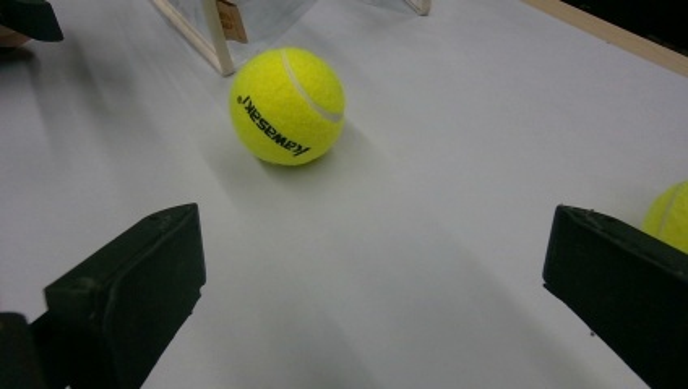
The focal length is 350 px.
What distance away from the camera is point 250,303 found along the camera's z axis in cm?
17.1

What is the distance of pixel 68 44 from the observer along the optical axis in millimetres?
301

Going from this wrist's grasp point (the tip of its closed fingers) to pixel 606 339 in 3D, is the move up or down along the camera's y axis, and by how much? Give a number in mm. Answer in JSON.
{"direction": "down", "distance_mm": 24}

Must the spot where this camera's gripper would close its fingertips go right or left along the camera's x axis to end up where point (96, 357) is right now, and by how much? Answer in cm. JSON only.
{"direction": "left", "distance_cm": 4.7}

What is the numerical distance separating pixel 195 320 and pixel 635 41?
1.671ft

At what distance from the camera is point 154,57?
11.61 inches

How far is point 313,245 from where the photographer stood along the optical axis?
0.630 ft

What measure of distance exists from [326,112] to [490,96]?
0.529 feet

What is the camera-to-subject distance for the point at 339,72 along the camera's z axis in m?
0.292

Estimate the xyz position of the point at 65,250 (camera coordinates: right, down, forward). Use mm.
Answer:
(-145, 30, 183)

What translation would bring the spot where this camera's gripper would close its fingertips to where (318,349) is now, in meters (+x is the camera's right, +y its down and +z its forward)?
(-0.020, 0.064, 0.047)

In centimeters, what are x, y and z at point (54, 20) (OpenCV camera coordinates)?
(-15.3, -9.2, 18.6)

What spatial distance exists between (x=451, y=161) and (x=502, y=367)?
0.414 feet

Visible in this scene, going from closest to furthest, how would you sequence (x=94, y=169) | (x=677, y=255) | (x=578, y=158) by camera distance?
(x=677, y=255) < (x=94, y=169) < (x=578, y=158)

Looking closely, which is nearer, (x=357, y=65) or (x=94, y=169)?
(x=94, y=169)

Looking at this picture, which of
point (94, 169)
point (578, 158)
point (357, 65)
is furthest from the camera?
point (357, 65)

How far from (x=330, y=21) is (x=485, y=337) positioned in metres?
0.308

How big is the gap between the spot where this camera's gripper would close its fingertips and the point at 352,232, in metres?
0.087

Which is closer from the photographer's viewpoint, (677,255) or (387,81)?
(677,255)

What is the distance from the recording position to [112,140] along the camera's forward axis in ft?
0.766

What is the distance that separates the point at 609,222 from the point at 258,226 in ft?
0.527

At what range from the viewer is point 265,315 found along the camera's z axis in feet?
0.550

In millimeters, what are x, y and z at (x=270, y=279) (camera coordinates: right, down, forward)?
(-37, 43, 179)

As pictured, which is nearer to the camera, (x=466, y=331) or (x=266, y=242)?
(x=466, y=331)

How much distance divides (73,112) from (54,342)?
0.846 ft

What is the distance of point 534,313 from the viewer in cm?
17.3

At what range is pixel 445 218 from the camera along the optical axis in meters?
0.206
